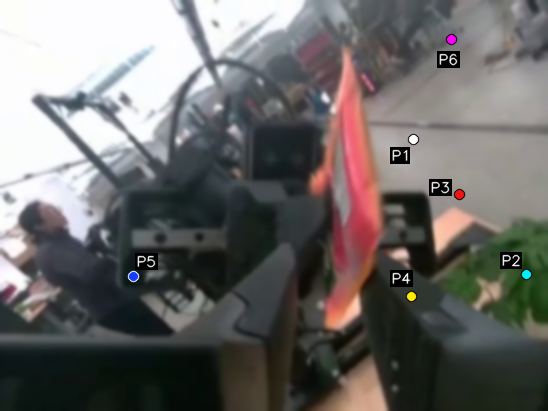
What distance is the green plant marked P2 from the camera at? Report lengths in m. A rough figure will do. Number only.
0.3
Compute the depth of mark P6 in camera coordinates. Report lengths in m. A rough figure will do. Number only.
4.7
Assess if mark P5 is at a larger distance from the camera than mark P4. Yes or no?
Yes.
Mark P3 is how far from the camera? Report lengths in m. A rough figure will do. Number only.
2.3
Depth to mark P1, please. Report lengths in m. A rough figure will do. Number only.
3.5
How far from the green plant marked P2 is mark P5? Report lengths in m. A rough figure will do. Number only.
0.3
